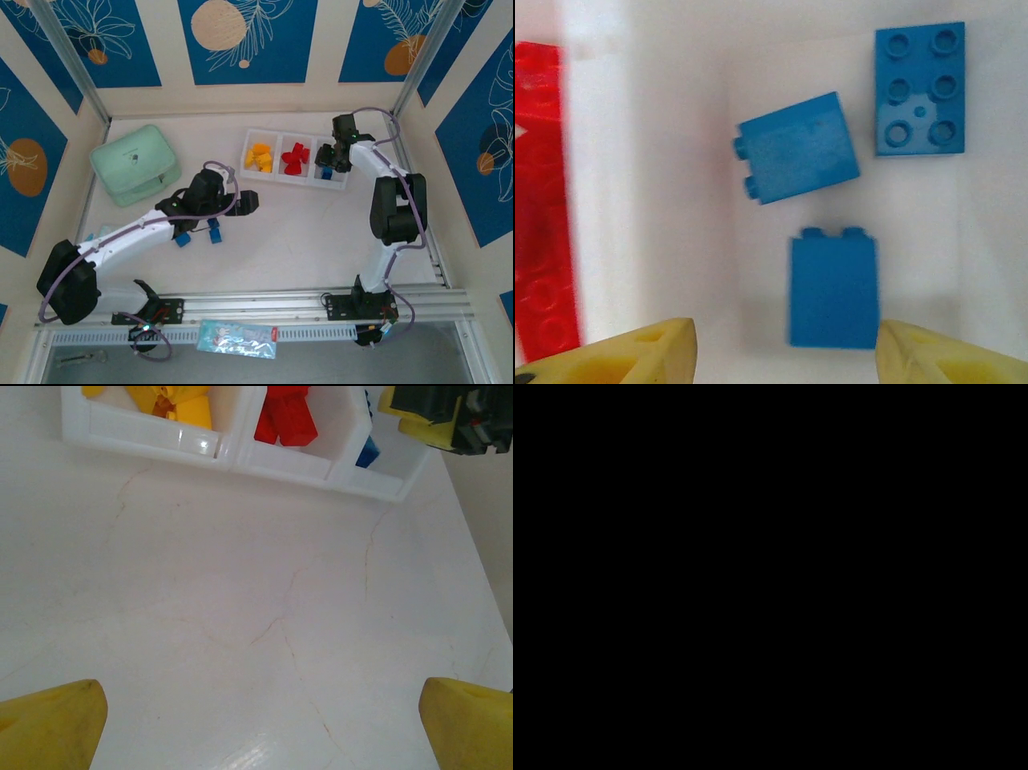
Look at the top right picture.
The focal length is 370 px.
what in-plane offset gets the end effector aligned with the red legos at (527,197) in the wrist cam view Left: 3.6in; up: 0.7in
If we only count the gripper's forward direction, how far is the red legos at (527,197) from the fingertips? 1.8in
